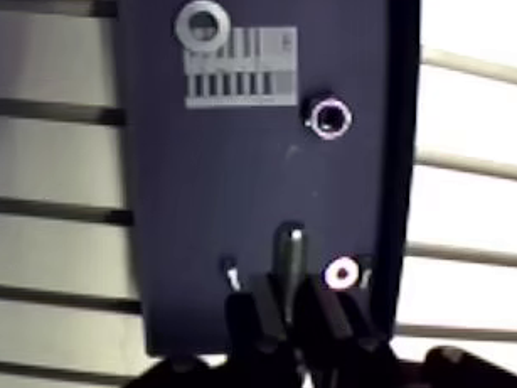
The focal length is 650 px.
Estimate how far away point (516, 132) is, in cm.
29.6
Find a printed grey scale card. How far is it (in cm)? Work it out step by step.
Position in the image: (241, 75)
Opposite edges: (184, 69), (297, 65)
Size in pixels = sqrt((297 - 184)^2 + (69 - 65)^2) = 113 px
Physical size ≈ 5.0 cm
Depth = focal length * physical size / size in pixels = 650 * 5.0 / 113 = 28.8 cm
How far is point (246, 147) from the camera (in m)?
0.294
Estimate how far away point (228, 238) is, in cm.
31.3
